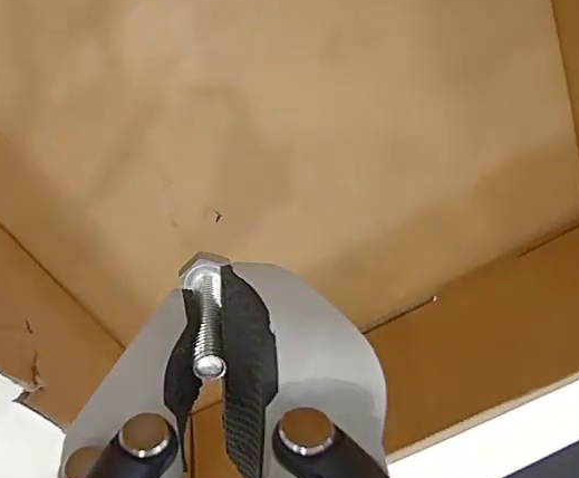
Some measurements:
1. Could you check which is nearer to the camera, the small threaded bolt @ (x=206, y=327) or the spot at (x=442, y=256)? Use a full sentence.
In the depth comparison of the small threaded bolt @ (x=206, y=327) and the spot at (x=442, y=256), the closer one is the small threaded bolt @ (x=206, y=327).
2. What's the straight distance from the spot at (x=351, y=455) over to the small threaded bolt @ (x=206, y=327)? Use a full sentence.
The spot at (x=351, y=455) and the small threaded bolt @ (x=206, y=327) sit about 0.052 metres from each other.
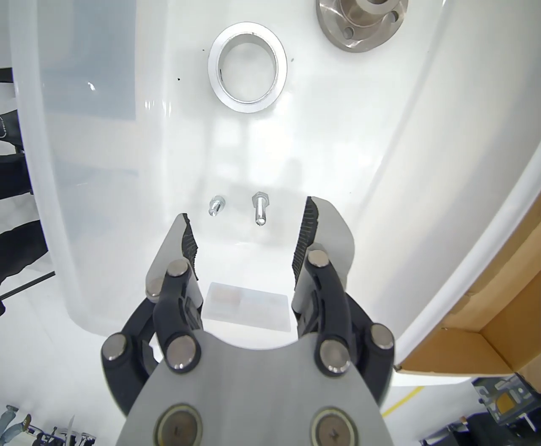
3. What's the straight distance from the metal flange @ (x=362, y=21) over to the spot at (x=125, y=21)? Use a full sentence.
The metal flange @ (x=362, y=21) and the spot at (x=125, y=21) sit about 0.144 metres from each other.
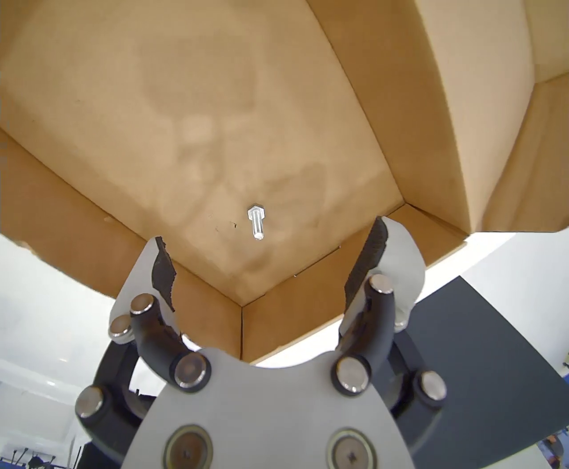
4. What's the straight distance from the small silver bolt @ (x=256, y=221) over to the box floor @ (x=178, y=111)? Use a full sentence.
The small silver bolt @ (x=256, y=221) and the box floor @ (x=178, y=111) sit about 0.093 metres from each other.
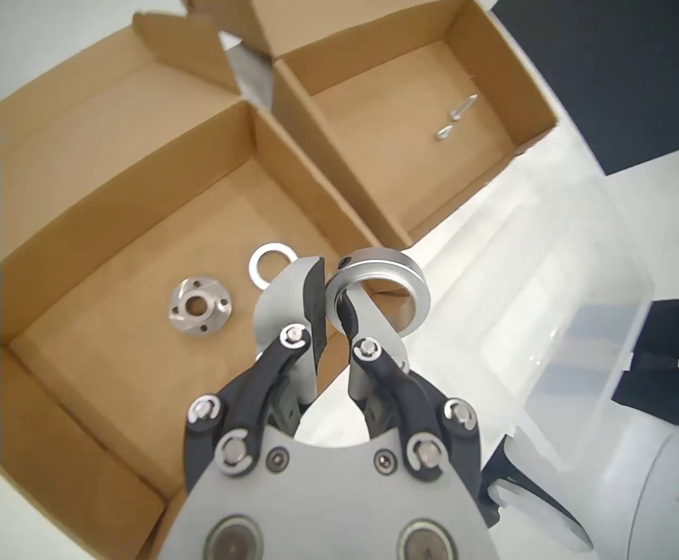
5. What's the straight distance from the silver flanged hub @ (x=182, y=304) over to the flat steel washer @ (x=253, y=265)? Use a full sentence.
The silver flanged hub @ (x=182, y=304) and the flat steel washer @ (x=253, y=265) sit about 0.071 metres from each other.
